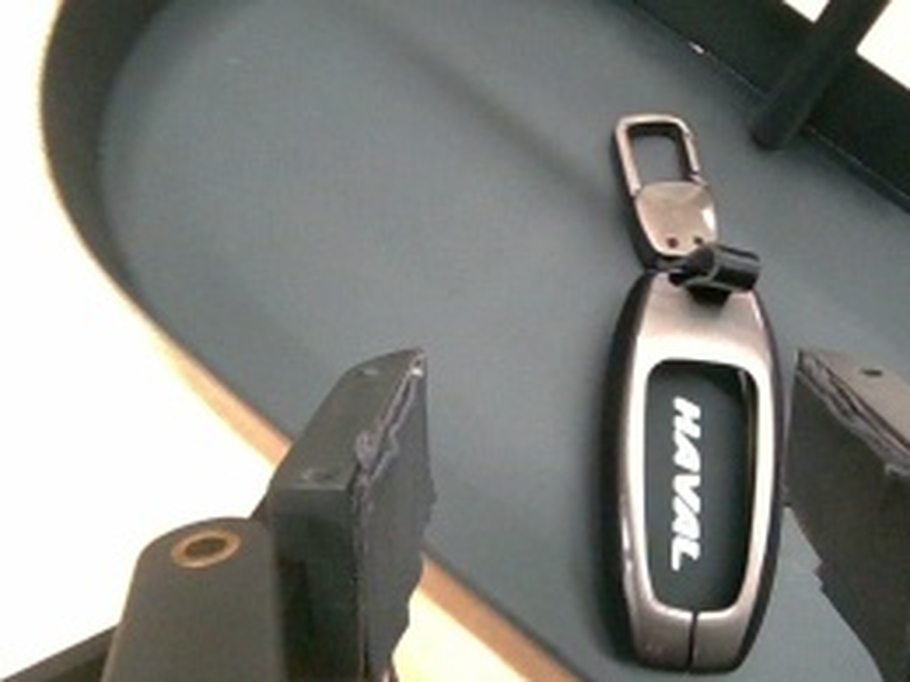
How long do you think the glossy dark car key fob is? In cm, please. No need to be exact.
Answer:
13
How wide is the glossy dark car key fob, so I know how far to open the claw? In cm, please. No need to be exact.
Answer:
4
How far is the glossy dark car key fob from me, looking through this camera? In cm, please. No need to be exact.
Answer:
17
